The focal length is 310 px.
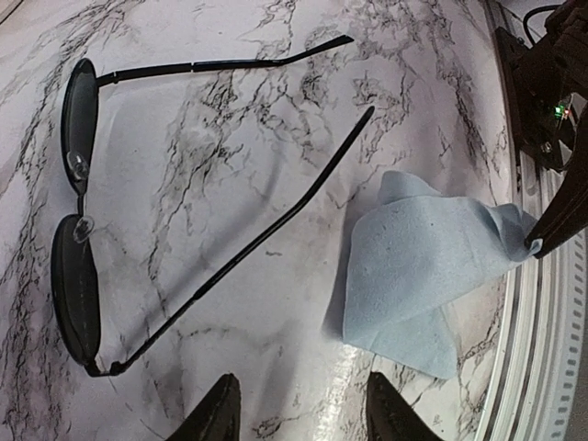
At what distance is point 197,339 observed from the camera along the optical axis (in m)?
0.128

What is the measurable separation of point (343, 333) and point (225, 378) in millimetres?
68

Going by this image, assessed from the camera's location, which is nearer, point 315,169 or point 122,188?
point 122,188

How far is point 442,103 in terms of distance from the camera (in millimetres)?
203

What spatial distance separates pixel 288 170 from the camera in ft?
0.523

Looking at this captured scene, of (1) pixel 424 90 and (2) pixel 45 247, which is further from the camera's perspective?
(1) pixel 424 90

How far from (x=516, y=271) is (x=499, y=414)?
0.100 m

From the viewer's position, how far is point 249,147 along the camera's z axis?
0.158 metres

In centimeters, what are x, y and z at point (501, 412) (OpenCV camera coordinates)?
(13.4, 12.4, 15.1)

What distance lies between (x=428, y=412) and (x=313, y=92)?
198mm

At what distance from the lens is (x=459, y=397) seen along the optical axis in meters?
0.146

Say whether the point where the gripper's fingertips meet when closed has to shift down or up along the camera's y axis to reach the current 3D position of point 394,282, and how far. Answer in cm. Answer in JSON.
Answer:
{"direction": "up", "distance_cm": 2.8}

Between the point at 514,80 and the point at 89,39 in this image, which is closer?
the point at 89,39

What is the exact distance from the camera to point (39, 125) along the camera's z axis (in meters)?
0.134

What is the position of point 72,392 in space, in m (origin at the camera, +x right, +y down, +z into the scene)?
(-0.108, 0.079, 0.105)

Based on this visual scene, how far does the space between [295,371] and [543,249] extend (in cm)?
12.5

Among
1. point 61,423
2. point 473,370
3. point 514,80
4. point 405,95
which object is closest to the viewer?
point 61,423

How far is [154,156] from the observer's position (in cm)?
14.6

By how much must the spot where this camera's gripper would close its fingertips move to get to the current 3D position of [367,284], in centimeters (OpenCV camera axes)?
(3.0, -2.7, 4.6)

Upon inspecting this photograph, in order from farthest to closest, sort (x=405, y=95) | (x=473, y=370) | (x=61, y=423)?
(x=405, y=95) > (x=473, y=370) > (x=61, y=423)

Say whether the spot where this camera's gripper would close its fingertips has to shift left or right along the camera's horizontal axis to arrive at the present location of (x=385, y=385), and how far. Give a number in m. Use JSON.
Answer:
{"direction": "right", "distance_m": 0.024}

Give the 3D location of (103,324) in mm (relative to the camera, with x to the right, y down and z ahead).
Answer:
(-91, 45, 119)

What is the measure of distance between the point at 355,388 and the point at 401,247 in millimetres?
72

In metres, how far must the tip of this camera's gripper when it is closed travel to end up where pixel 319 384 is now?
0.046

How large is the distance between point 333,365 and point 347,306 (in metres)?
0.030

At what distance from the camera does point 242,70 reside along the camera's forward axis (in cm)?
17.2

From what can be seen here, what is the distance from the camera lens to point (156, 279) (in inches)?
5.15
